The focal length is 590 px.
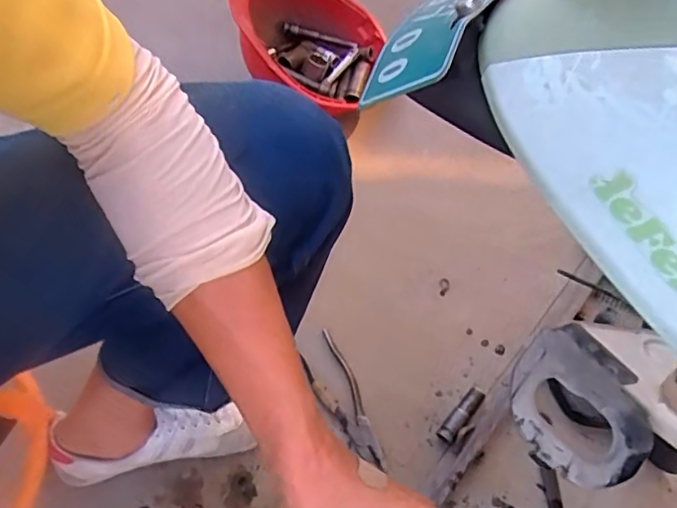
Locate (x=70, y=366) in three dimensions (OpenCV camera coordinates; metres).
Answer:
(-0.379, 0.158, 0.835)

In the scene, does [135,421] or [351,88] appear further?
[351,88]

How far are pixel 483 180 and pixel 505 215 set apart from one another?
59mm

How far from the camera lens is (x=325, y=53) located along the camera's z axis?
34.86 inches

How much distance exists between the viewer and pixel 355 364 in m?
0.77

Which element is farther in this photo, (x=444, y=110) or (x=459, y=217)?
(x=459, y=217)

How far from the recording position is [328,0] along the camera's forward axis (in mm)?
869

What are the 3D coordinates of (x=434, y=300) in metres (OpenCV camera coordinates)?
(0.131, 0.063, 0.811)

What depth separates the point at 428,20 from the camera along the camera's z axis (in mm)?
369

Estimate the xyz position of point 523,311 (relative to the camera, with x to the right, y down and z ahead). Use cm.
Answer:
(24.5, 7.6, 78.4)

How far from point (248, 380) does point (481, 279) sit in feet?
1.69

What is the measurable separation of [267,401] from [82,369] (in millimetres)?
583

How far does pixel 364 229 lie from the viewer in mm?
839

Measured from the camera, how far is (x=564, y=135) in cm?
28.9

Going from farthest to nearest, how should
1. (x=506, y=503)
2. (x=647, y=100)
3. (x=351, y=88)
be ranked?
(x=351, y=88) > (x=506, y=503) > (x=647, y=100)

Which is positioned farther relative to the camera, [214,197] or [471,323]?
[471,323]

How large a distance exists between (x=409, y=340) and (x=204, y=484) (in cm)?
31.3

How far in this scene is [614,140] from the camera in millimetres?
273

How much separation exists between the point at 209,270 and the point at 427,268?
51.6 centimetres

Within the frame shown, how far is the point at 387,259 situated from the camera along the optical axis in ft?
2.73

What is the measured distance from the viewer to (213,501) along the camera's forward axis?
0.69 meters

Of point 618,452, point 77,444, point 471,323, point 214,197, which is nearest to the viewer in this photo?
point 214,197

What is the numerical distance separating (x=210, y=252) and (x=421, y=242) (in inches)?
20.41
